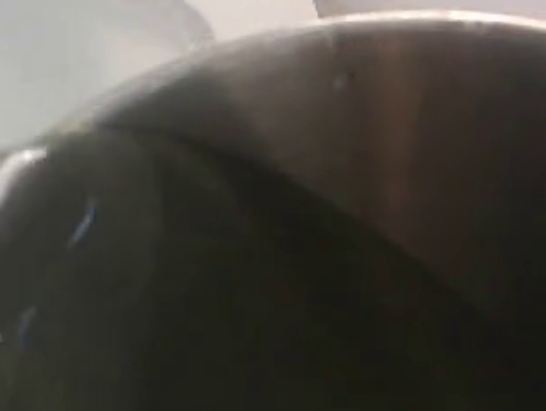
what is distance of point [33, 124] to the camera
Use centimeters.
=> 41 centimeters
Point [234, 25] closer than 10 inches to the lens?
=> No
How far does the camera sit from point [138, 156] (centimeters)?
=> 11 centimeters
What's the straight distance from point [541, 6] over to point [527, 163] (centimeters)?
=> 52 centimeters
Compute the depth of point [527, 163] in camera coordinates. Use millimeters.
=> 115 millimeters
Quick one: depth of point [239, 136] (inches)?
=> 5 inches
